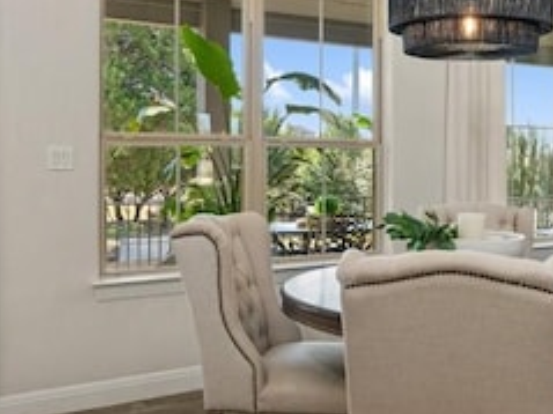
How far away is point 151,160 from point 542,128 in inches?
114

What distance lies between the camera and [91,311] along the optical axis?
3785 millimetres

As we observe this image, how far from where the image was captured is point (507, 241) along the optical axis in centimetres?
276

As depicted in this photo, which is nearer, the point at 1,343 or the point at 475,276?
the point at 475,276

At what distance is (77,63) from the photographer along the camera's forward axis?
3664 millimetres

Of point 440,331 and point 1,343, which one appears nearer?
point 440,331

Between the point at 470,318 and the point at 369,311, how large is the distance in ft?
0.77

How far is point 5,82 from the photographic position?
3.51 metres

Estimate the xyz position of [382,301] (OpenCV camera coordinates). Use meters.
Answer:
(0.25, 0.22, 1.69)

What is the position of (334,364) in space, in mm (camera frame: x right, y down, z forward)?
(213, 540, 2580)

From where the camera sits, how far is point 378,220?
4.50 m

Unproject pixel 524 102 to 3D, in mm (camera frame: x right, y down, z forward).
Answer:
(1809, -759, 5090)

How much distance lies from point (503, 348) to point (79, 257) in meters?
2.56

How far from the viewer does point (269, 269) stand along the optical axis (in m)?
3.05

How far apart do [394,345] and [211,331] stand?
3.03 feet

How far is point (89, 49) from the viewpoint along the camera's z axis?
12.1 feet

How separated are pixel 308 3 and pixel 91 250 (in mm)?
1832

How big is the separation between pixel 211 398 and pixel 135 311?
143cm

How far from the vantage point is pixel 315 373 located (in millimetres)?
2499

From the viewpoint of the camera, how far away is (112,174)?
3875 millimetres
